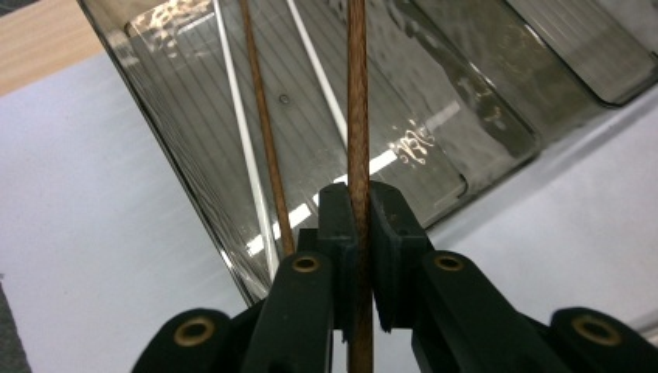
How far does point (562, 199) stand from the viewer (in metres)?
0.23

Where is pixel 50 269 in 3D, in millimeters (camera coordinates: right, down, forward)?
(-177, 53, 213)

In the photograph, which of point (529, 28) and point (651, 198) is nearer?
point (529, 28)

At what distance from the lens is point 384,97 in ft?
0.82

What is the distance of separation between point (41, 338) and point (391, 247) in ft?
0.78

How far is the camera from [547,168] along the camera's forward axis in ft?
0.78

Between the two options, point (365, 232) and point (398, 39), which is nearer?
point (365, 232)

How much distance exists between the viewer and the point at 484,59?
8.44 inches

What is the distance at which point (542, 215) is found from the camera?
22.9cm

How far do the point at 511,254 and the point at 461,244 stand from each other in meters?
0.03

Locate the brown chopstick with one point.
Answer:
(357, 117)

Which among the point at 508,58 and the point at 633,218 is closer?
the point at 508,58

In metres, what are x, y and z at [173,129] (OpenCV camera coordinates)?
(-0.110, -0.040, 0.237)

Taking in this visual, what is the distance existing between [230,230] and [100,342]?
3.92 inches

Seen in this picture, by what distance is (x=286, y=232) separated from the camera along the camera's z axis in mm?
218

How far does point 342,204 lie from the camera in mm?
95

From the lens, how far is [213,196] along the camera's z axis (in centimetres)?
22.4

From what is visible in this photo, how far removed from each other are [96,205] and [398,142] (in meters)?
0.21
